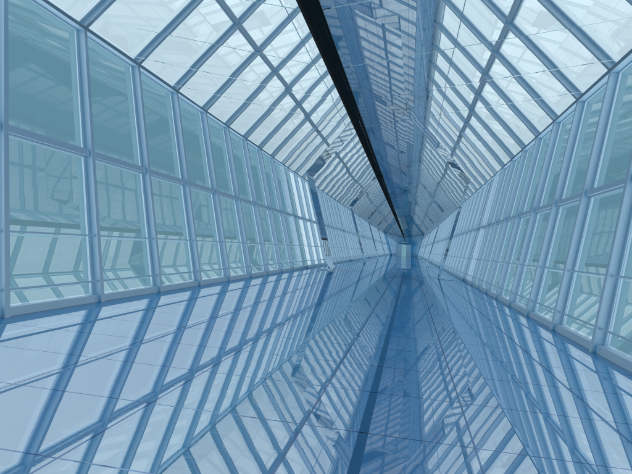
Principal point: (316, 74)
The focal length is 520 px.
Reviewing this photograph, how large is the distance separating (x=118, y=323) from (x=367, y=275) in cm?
1634

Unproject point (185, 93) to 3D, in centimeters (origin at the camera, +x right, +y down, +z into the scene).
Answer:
(-329, 49, 1317)

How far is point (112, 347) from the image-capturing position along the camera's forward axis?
4874mm

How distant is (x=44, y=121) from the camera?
139 ft

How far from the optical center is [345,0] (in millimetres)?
5715

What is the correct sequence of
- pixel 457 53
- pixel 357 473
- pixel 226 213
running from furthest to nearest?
1. pixel 226 213
2. pixel 457 53
3. pixel 357 473

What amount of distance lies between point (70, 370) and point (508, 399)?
342 cm

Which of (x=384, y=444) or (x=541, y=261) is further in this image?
(x=541, y=261)

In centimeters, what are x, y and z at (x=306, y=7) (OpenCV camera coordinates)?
(-11, -79, 616)

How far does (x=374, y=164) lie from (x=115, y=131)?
27416 millimetres

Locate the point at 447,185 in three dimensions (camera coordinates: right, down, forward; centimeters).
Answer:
(612, 520, 2440)

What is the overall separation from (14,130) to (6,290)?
6.70 ft

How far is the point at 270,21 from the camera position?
6.52m

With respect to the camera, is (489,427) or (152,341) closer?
(489,427)

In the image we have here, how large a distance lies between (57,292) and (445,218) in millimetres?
28596

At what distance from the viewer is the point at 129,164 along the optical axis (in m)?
9.89

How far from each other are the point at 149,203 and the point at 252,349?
18.7 feet

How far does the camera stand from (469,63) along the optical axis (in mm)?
8272

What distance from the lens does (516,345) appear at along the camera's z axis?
21.9 ft

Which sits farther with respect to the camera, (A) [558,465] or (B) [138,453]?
(A) [558,465]

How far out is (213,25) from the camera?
731 centimetres

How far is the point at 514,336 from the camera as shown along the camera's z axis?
24.6 ft

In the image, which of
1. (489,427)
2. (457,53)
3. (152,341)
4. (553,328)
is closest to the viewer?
(489,427)
